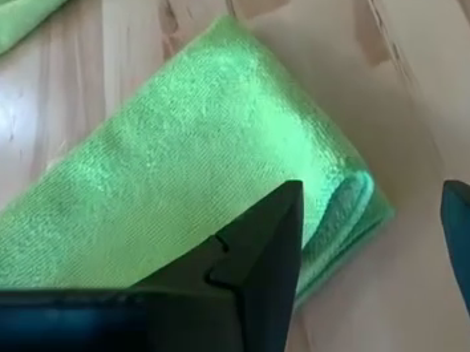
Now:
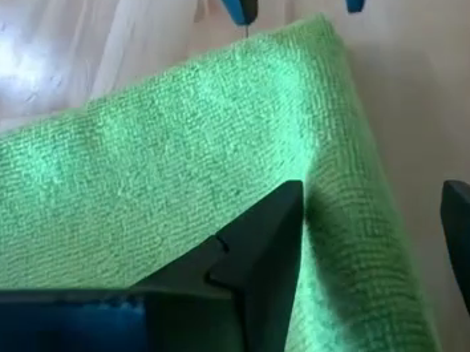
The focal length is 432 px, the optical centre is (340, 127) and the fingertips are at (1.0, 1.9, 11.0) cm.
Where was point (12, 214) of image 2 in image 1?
[87, 206]
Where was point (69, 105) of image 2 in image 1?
[93, 131]
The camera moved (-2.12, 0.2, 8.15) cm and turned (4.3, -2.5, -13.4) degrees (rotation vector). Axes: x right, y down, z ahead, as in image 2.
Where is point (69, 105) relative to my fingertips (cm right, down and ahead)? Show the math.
Same point in image 1: (93, 131)
Lens distortion: small
Without the rotation = (93, 131) rotated by (-4.3, 2.5, 13.4) degrees = (119, 109)
Parallax in x = 119 − 69 = 50 px
Pixels from centre = 119 − 340 = -221 px
Depth = (focal length × move right − pixels from centre × move ahead) ÷ parallax = (432 × (-2.12) − (-221) × 8.15) ÷ 50 = (-915.84 − (-1801.15)) ÷ 50 = 885.31 ÷ 50 = 17.7 cm
Right of the camera = (x − centre x) × depth ÷ focal length = (69 − 340) × 17.7 ÷ 432 = -11.1 cm
Down from the camera = (y − centre y) × depth ÷ focal length = (105 − 127) × 17.7 ÷ 432 = -0.9 cm
Offset = (right, down, depth) − fingertips = (-11.1, -0.9, 17.7) − (1.0, 1.9, 11.0) = (-12.1, -2.8, 6.7) cm
Is that point where the fingertips would close? no
